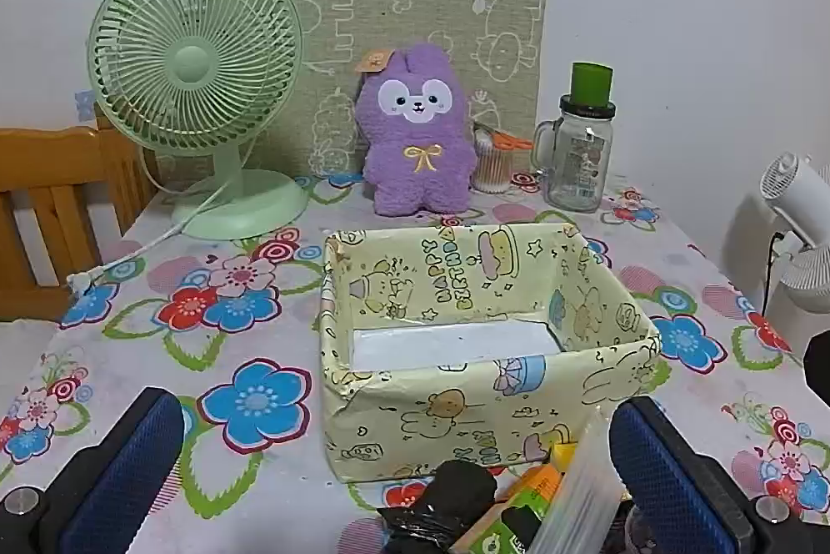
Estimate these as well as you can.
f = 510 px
**Question:** If I'm looking into the lens and want the purple plush toy moved next to the green fan, do I move it to my right or left?
**Answer:** right

**Question:** Which of the purple plush toy or the green fan could a straight wire from the camera reach using the shorter length?
**Answer:** the green fan

**Question:** An instruction says 'move ___ from the purple plush toy to reach the green fan' in the camera's view. Which word would make it wrong, right or left?
**Answer:** right

